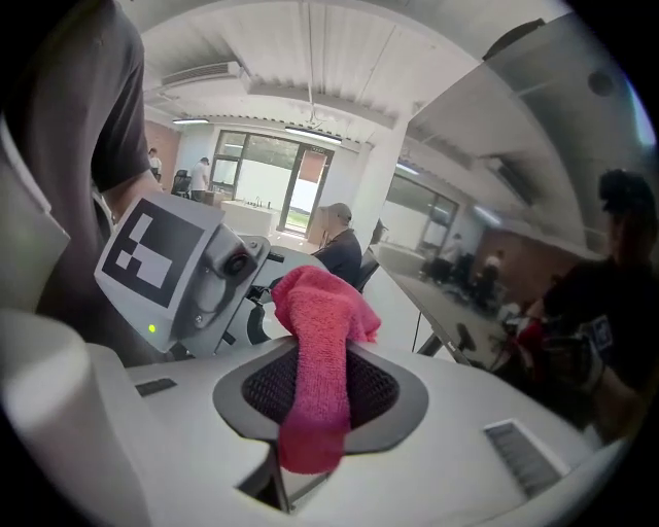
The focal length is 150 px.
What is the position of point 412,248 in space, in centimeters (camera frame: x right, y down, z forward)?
(24.8, -3.7, 40.3)

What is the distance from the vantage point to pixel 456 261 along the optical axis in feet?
0.81

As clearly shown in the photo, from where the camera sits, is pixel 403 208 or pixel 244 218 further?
pixel 244 218

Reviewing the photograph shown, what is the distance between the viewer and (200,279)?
88 millimetres

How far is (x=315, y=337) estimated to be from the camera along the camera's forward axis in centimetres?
8.6

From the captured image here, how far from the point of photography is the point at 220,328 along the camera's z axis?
0.10m

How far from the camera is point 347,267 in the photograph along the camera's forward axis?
1.17 m

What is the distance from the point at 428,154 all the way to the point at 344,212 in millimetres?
826

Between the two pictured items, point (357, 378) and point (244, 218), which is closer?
point (357, 378)

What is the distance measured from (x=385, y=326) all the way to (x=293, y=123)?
4.71 meters

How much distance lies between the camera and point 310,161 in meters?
3.93

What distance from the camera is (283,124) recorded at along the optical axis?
329.5cm

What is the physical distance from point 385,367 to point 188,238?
5.24 inches

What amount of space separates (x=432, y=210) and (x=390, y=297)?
1.11 metres

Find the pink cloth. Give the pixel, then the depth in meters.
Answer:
(316,351), 0.082 meters

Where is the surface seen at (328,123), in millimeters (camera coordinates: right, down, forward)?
(101, -3143, 2816)

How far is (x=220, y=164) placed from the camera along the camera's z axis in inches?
150.51

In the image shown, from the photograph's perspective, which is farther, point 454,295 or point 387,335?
point 387,335
